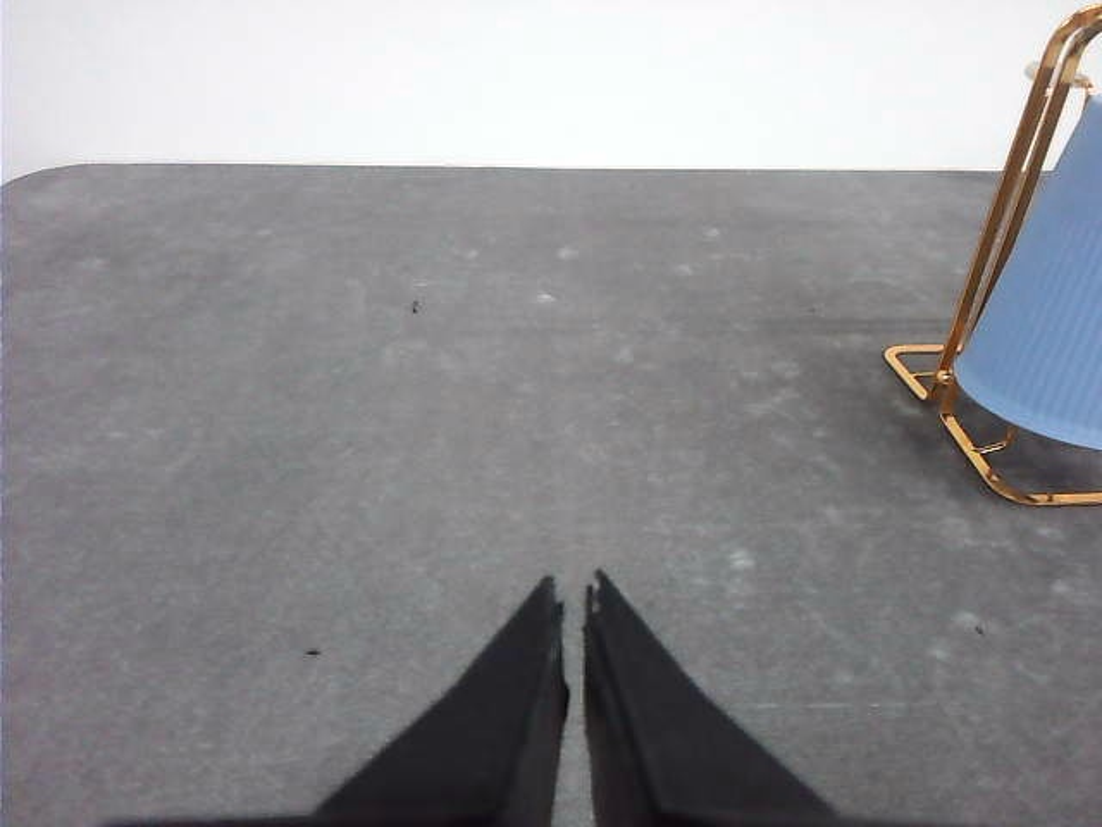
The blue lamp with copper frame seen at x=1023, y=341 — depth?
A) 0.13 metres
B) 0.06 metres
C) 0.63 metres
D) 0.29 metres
D) 0.29 metres
